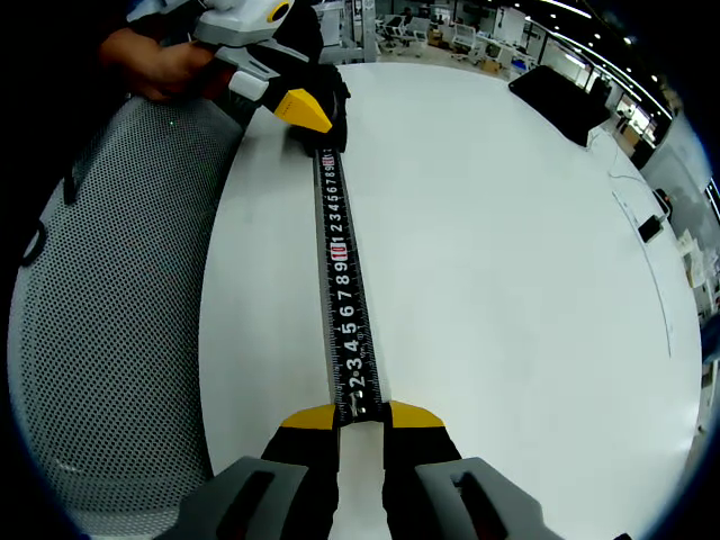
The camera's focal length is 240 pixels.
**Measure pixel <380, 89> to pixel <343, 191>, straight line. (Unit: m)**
0.262 m

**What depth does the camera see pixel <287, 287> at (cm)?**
15.2 cm

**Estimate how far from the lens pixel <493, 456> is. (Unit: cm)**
10.5 cm

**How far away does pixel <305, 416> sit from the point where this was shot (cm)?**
8.6 cm

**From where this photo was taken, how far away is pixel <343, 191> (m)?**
0.171 m

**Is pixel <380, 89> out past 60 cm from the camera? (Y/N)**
N

